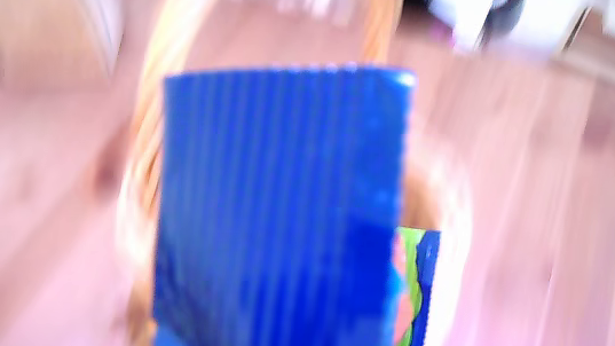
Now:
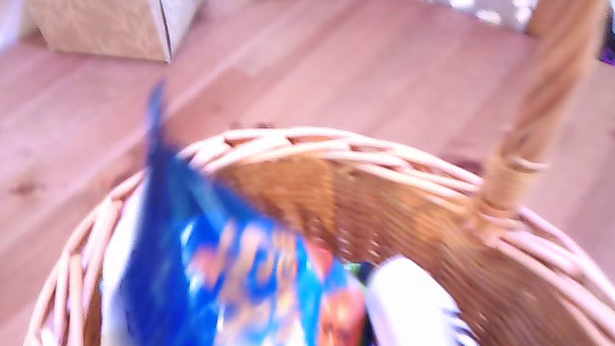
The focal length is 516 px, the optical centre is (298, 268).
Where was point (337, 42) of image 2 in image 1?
[235, 52]
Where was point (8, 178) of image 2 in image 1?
[9, 189]
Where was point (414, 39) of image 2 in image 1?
[290, 43]
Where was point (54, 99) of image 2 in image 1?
[24, 126]
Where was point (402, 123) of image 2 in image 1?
hidden
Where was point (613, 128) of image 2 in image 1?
[433, 84]
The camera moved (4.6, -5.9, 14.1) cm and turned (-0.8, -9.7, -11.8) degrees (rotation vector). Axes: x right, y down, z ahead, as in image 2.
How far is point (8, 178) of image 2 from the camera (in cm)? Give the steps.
Match in image 1: (9, 189)
Lens distortion: small
Corrected for the turn = (9, 189) rotated by (0.8, 9.7, 11.8) degrees = (134, 143)
Parallax in x = 134 − 8 = 126 px
Pixels from centre = 134 − 298 = -164 px
Depth = (focal length × move right − pixels from centre × move ahead) / parallax = (516 × 4.6 − (-164) × 14.1) / 126 = (2373.6 − (-2312.4)) / 126 = 4686 / 126 = 37.2 cm
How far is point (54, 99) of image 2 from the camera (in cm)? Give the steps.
Match in image 1: (24, 126)
Lens distortion: small
Corrected for the turn = (24, 126) rotated by (0.8, 9.7, 11.8) degrees = (159, 87)
Parallax in x = 159 − 54 = 105 px
Pixels from centre = 159 − 298 = -139 px
Depth = (focal length × move right − pixels from centre × move ahead) / parallax = (516 × 4.6 − (-139) × 14.1) / 105 = (2373.6 − (-1959.9)) / 105 = 4333.5 / 105 = 41.3 cm
